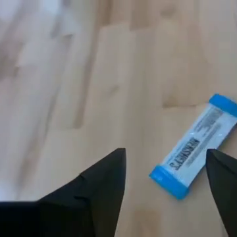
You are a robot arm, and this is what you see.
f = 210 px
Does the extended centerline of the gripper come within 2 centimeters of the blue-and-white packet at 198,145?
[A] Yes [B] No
[B]
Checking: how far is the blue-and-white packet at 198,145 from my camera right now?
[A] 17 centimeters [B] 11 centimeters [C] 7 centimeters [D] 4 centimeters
[A]
